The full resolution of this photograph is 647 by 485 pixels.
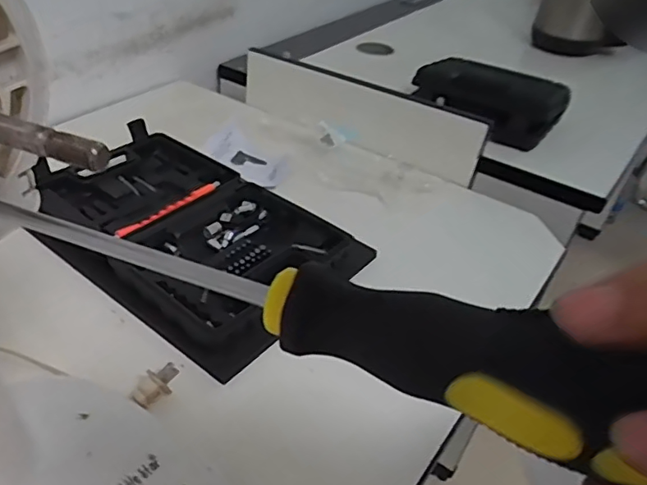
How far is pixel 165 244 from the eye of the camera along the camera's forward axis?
55.3 cm

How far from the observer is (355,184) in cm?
76.1

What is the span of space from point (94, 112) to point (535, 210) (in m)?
0.693

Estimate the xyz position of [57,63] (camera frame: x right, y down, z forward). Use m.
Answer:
(-0.392, -0.265, 0.764)

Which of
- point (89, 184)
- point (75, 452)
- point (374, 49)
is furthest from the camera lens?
point (374, 49)

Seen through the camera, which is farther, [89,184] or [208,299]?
[89,184]

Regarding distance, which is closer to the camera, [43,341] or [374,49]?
[43,341]

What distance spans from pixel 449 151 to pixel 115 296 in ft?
1.626

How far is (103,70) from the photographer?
0.839 metres

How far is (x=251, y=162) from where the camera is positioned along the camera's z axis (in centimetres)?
75.2

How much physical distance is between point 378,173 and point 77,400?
1.736 feet

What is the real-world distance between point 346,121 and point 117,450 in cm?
61.5

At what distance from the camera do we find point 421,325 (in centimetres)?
12.7

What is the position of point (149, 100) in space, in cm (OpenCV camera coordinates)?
(-28.5, -23.3, 86.6)

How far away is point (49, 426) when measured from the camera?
0.352 meters

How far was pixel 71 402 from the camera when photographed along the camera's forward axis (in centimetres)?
37.0

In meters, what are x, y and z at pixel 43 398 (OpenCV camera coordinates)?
(-0.202, 0.113, 0.366)

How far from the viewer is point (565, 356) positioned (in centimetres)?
11.0

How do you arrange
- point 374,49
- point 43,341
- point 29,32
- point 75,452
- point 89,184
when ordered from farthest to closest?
point 374,49 → point 89,184 → point 43,341 → point 75,452 → point 29,32

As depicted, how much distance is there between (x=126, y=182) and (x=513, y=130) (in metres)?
0.539

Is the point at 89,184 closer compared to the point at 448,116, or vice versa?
the point at 89,184

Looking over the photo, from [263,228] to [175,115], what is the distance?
0.358 m

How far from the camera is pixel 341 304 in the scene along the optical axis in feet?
0.425
